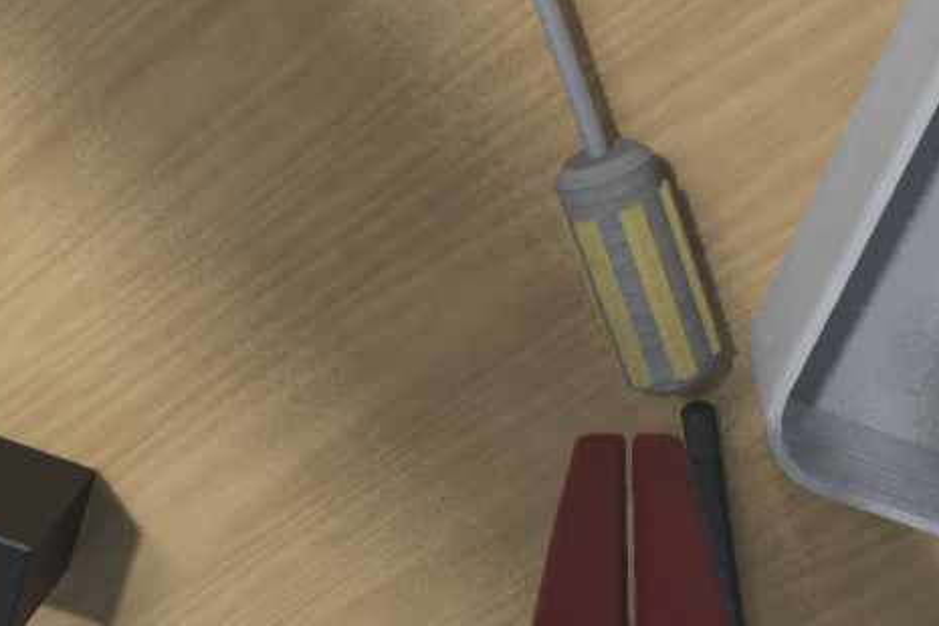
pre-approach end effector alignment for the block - Left by 14 cm and down by 7 cm.
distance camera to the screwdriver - 22 cm.
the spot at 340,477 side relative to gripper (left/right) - Left.
